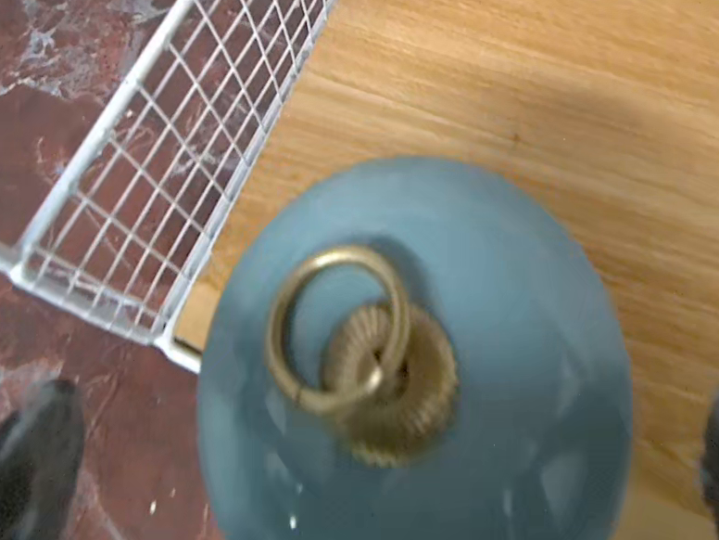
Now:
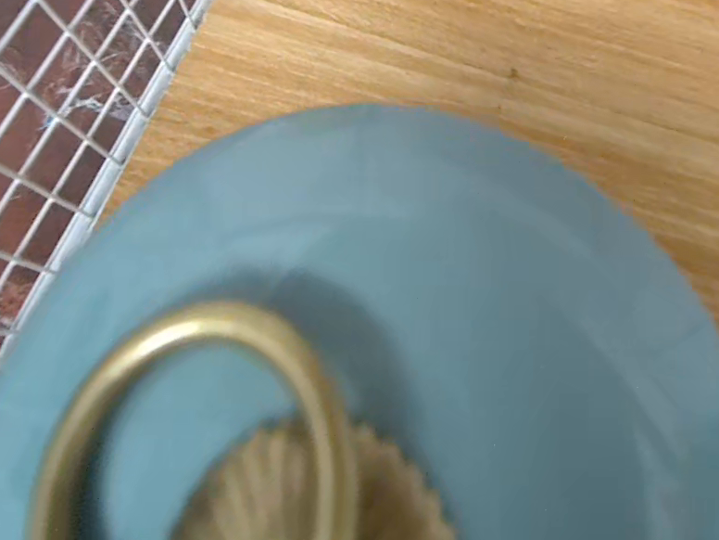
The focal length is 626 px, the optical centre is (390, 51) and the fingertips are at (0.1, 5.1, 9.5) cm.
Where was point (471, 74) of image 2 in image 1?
[485, 138]
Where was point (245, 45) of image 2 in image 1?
[320, 115]
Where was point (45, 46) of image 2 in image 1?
[196, 116]
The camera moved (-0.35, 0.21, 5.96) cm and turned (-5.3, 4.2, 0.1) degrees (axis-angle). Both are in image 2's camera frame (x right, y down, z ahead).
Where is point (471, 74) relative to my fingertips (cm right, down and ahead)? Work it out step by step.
Same point in image 1: (485, 138)
Lens distortion: small
With the camera's turn undone = (485, 138) rotated by (5.3, -4.2, -0.1) degrees = (438, 79)
Disparity in x = 438 - 471 = -33 px
Pixels from centre = 438 - 390 = 48 px
Depth = (focal length * move right - pixels from centre * move ahead) / disparity = (626 * (-0.35) - 48 * 5.96) / (-33) = (-219.1 - 286.08) / (-33) = -505.18 / (-33) = 15.3 cm
Right of the camera = (x - centre x) * depth / focal length = (471 - 390) * 15.3 / 626 = 2.0 cm
Down from the camera = (y - centre y) * depth / focal length = (74 - 51) * 15.3 / 626 = 0.6 cm
Offset = (right, down, depth) - fingertips = (2.0, 0.6, 15.3) - (0.1, 5.1, 9.5) = (1.9, -4.5, 5.8) cm
Between the fingers? no
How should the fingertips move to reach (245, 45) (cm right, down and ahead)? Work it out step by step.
Same point in image 1: (320, 115)
Lens distortion: small
With the camera's turn undone = (320, 115) rotated by (5.3, -4.2, -0.1) degrees = (274, 57)
Disparity in x = 274 - 245 = 29 px
Pixels from centre = 274 - 390 = -116 px
Depth = (focal length * move right - pixels from centre * move ahead) / disparity = (626 * (-0.35) - (-116) * 5.96) / 29 = (-219.1 - (-691.36)) / 29 = 472.26 / 29 = 16.3 cm
Right of the camera = (x - centre x) * depth / focal length = (245 - 390) * 16.3 / 626 = -3.8 cm
Down from the camera = (y - centre y) * depth / focal length = (45 - 51) * 16.3 / 626 = -0.2 cm
Offset = (right, down, depth) - fingertips = (-3.8, -0.2, 16.3) - (0.1, 5.1, 9.5) = (-3.9, -5.3, 6.8) cm
Between the fingers? no
